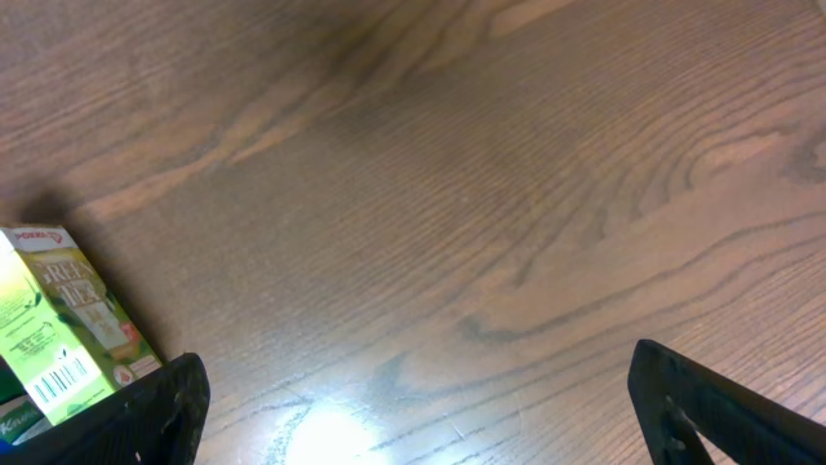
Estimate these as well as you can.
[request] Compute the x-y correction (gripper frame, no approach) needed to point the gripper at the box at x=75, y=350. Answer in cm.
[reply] It's 19.0 cm left and 8.9 cm down in the gripper's frame.
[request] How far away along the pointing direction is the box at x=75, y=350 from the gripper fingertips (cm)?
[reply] 11.3 cm from the fingertips.
